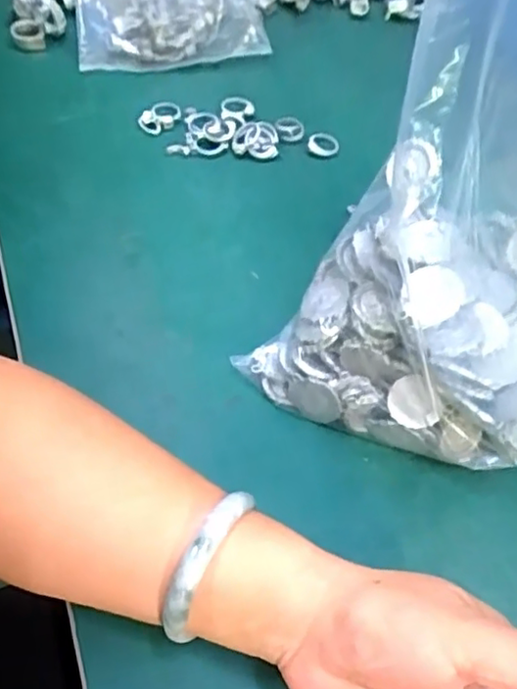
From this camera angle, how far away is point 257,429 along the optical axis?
0.349 metres

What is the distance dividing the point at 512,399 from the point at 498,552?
83 millimetres

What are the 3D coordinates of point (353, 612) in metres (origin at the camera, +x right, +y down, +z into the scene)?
(0.034, 0.097, 0.212)

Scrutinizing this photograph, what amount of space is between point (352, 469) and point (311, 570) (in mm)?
118

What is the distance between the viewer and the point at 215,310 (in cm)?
39.5

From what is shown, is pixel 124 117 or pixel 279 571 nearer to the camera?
pixel 279 571

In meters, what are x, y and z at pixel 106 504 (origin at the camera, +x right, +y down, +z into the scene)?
(-0.061, 0.065, 0.239)

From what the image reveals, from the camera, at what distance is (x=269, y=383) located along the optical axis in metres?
0.357

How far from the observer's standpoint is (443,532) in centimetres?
31.9

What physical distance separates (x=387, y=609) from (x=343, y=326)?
16.1 cm

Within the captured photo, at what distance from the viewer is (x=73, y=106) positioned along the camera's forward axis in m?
0.492

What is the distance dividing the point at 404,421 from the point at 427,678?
0.143 meters

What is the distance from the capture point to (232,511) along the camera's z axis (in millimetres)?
244

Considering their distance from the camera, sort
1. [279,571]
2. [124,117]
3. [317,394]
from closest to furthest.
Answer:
[279,571], [317,394], [124,117]

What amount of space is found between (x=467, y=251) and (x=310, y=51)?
298 mm

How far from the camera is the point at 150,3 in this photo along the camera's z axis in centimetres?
54.5

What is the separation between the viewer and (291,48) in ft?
1.838

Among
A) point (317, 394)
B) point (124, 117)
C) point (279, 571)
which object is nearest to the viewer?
point (279, 571)

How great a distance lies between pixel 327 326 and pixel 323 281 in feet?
0.108

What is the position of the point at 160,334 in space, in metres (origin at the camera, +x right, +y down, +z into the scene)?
(-0.058, -0.001, 0.373)

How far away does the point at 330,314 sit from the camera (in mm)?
340

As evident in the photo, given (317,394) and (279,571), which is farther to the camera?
(317,394)
